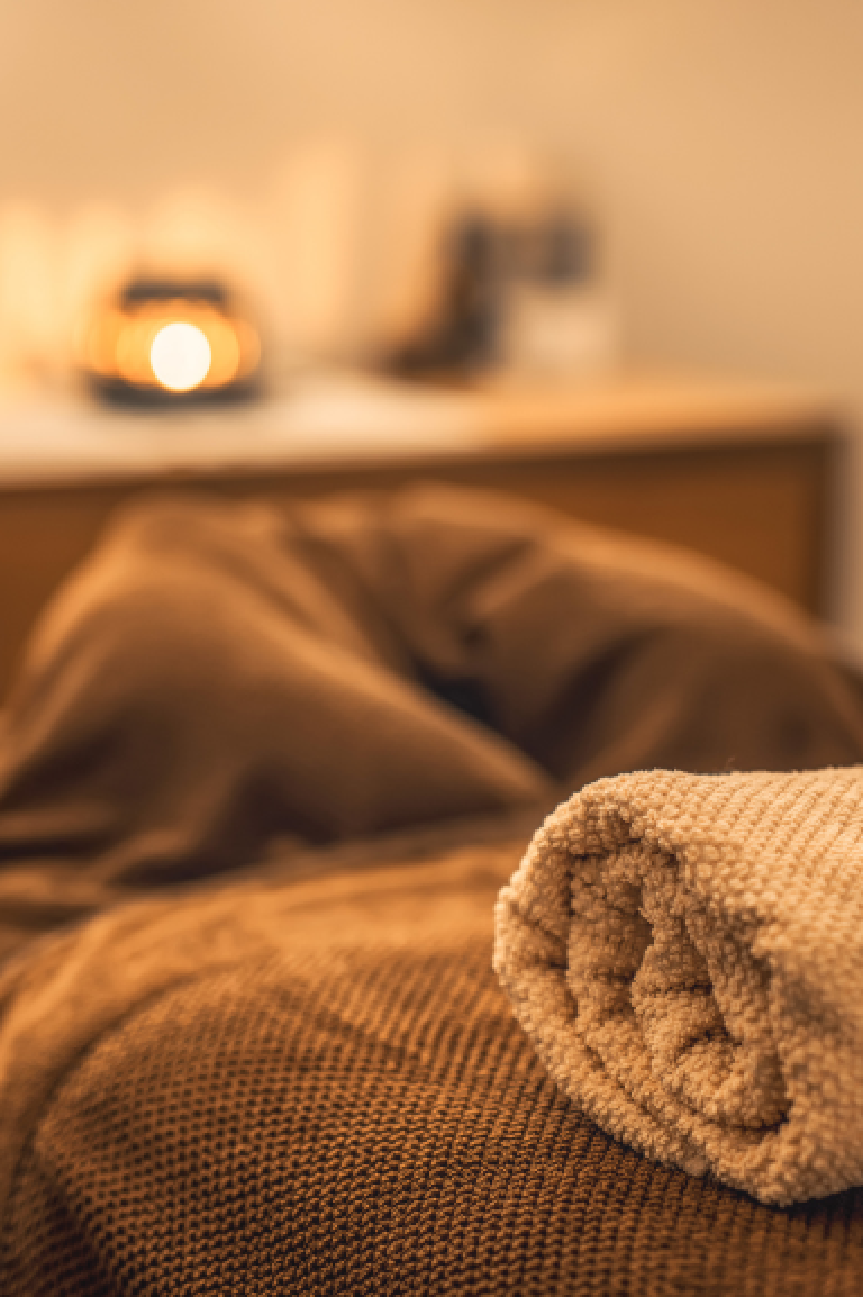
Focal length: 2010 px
Prompt: the depth at the candle lantern in feet? Tell me briefly.
Response: 4.7 ft or so.

Prompt: How far is it from the spot at pixel column 59, row 66 over to the candle lantern at column 171, row 345 in feet? Answer in a sentence.
Response: My estimate is 0.9 ft.

Prompt: Let me know the depth of the spot at pixel column 246, row 129. Use feet. Tell me briefly.
Response: 5.3 ft.

Prompt: Relative to the camera, is the spot at pixel column 338, row 844 nearer than the spot at pixel column 326, row 1104? (Y/N)
Response: N.

Prompt: What distance separates the spot at pixel column 59, row 66 from the camera in feet? Tell me briefly.
Response: 5.0 ft or so.

Prompt: For the log: distance between the spot at pixel column 338, row 844 and the spot at pixel column 326, row 1104 in feet? Tell me briefly.
Response: Just about 0.6 ft.

